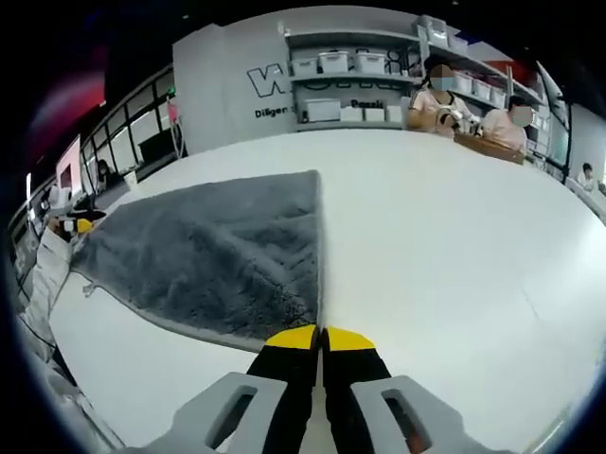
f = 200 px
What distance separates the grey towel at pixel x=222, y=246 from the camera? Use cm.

19.4 cm.

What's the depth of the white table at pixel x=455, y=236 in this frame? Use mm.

182 mm.

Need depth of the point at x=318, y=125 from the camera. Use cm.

199.4 cm.

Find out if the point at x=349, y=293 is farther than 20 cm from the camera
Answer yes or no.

No.

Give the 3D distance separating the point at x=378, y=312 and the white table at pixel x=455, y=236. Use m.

0.135 m.

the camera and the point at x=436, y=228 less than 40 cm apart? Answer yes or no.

Yes.

